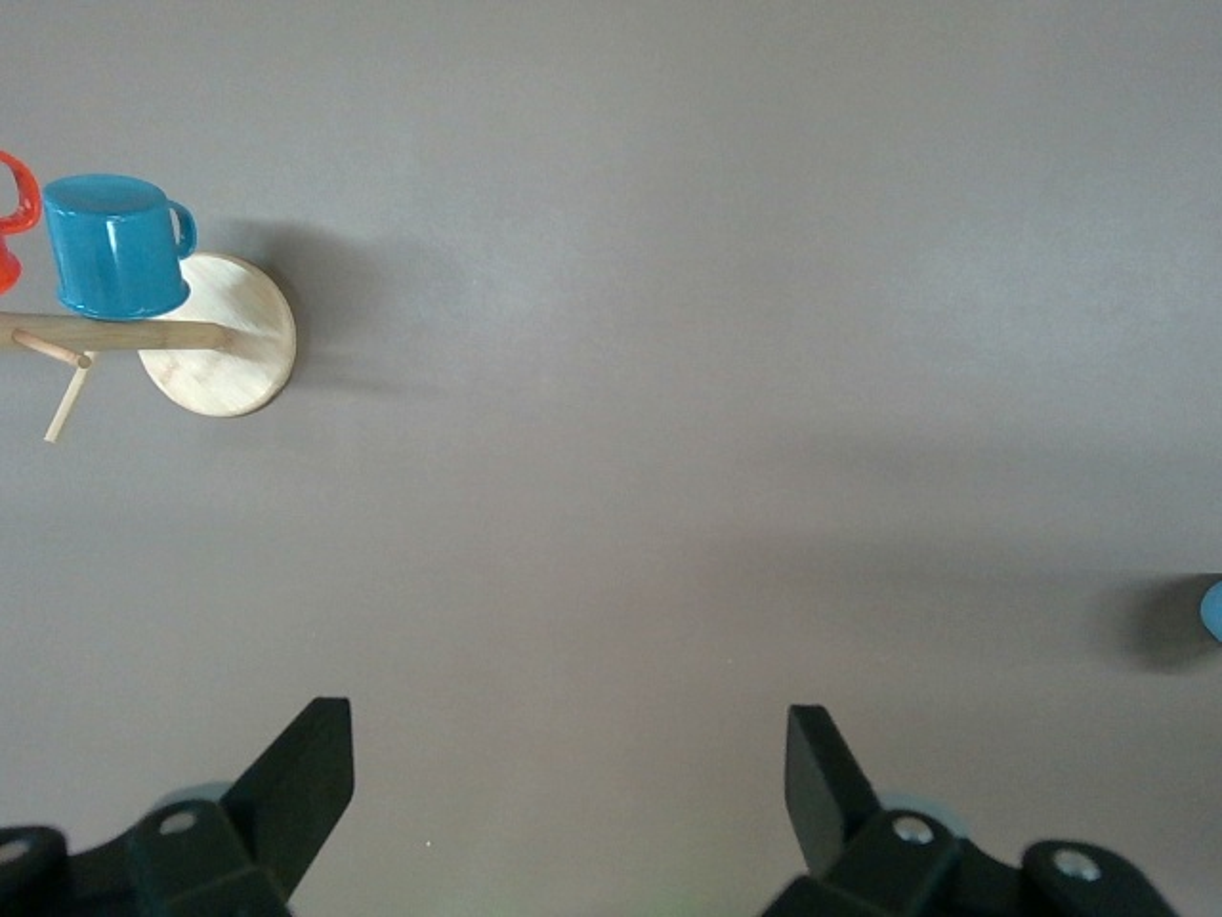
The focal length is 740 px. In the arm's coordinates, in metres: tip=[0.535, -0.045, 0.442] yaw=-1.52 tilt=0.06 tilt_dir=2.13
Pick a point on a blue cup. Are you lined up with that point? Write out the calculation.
Blue cup: at (117, 243)
Going straight down, the gripper lands at: (632, 479)
Gap right in the image: about -0.305 m
Gap up in the image: about 0.169 m
Image right, in the arm's axes = (cos(yaw), sin(yaw)) = (cos(-1.52), sin(-1.52)) = (0.051, -0.999)
Image up, in the arm's axes = (-sin(yaw), cos(yaw)) = (0.999, 0.051)
Move = gap right * image right + gap up * image up = -0.305 * (0.051, -0.999) + 0.169 * (0.999, 0.051) = (0.153, 0.313) m
Goal = tip + move = (0.535, -0.045) + (0.153, 0.313) = (0.688, 0.268) m
Length of the move = sqrt(0.153^2 + 0.313^2) = 0.348 m
Lined up (within 0.02 m)? 0.348 >= 0.02, so no
